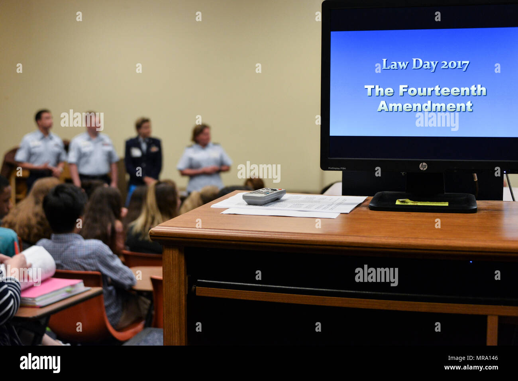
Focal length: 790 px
Is it the pink notebook or the gray remote control that's closer to the camera? Use a full sentence. In the comparison between the pink notebook and the gray remote control, the closer to the camera is the gray remote control.
Give me the longest visible dimension of the monitor stand base at (424, 197). Use a full sentence. At full length, the monitor stand base at (424, 197) measures close to 0.9 feet.
